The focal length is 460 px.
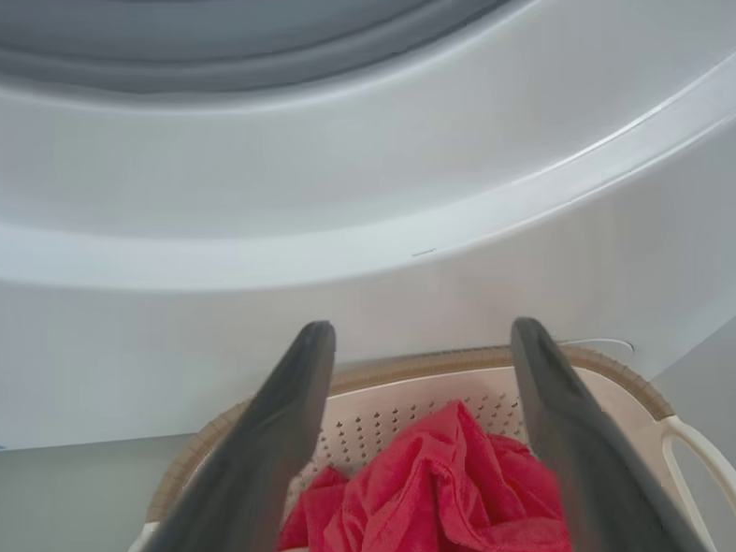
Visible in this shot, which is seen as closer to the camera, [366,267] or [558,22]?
[558,22]

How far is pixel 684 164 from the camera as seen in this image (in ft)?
0.574

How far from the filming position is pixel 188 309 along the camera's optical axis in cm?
24.1

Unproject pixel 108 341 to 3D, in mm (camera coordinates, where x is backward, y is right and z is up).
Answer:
(-265, -142, -37)

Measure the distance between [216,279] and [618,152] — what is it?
0.619 ft

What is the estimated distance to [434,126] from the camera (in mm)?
182

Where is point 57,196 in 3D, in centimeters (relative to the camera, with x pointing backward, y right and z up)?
(-20.5, -13.0, 3.3)

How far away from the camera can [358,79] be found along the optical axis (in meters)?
0.166

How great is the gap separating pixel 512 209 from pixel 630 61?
0.071m

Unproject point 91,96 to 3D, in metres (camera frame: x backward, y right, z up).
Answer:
(-0.169, -0.096, 0.062)

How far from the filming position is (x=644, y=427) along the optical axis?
0.233 m

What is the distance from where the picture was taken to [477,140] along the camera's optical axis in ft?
0.604

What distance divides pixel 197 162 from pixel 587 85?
15.5cm

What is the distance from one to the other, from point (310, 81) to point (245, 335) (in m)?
0.144

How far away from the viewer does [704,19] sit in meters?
0.134

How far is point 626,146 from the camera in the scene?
0.172 meters

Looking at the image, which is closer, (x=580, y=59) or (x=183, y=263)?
(x=580, y=59)

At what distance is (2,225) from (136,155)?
79 millimetres

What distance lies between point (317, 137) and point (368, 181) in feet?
0.096

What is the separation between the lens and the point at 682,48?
141 mm

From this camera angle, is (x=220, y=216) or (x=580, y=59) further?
(x=220, y=216)
